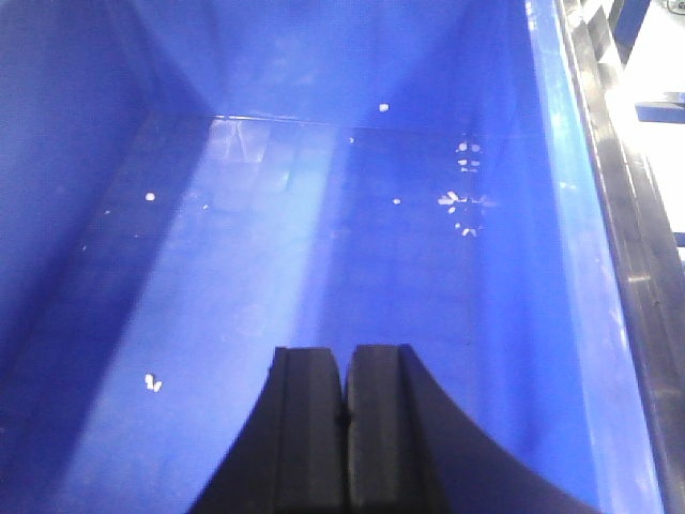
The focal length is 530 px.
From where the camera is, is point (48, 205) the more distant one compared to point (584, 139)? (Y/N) Y.
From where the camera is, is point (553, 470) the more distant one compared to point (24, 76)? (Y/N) N.
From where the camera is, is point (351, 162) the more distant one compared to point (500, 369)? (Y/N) Y.
